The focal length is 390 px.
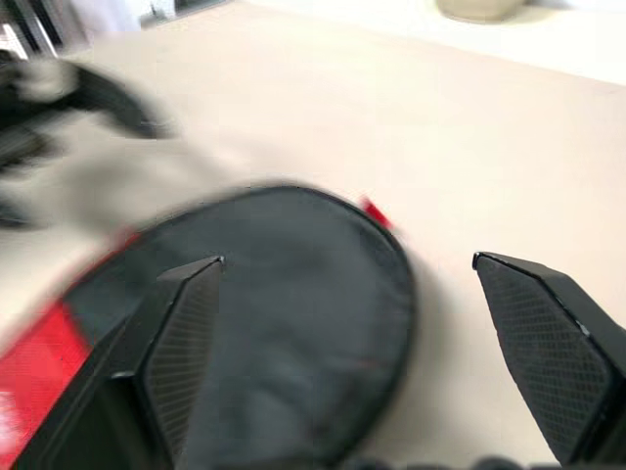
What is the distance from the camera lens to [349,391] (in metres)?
0.166

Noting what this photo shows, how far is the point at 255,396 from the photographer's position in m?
0.170

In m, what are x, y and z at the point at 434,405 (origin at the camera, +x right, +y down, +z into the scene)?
(0.055, 0.073, 0.164)

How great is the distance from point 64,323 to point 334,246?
6.02 inches

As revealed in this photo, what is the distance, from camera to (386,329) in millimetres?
183

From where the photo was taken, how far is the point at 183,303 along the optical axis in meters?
0.075

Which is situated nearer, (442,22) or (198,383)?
(198,383)

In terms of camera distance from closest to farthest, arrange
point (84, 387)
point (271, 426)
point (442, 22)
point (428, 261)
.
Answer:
point (84, 387) → point (271, 426) → point (428, 261) → point (442, 22)

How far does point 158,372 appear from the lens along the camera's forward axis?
65 millimetres

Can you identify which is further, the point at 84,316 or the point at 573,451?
the point at 84,316

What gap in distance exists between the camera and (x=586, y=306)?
7.0cm

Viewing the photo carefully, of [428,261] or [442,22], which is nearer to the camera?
[428,261]

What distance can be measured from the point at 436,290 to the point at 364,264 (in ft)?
0.137

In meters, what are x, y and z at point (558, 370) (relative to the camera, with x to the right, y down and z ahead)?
(0.046, 0.025, 0.070)

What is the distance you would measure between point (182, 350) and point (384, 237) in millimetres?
165

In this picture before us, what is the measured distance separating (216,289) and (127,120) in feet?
0.575

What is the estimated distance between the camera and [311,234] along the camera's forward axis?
0.763ft

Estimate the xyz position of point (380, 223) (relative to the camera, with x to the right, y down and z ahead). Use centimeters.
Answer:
(4.3, -0.7, 22.5)

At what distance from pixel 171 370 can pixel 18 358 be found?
0.179 metres

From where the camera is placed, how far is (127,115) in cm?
22.5

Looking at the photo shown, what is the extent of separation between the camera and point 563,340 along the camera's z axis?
0.069 metres

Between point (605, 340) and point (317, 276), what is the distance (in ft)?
0.506

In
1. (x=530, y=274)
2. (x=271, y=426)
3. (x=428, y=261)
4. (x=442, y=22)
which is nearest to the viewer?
(x=530, y=274)
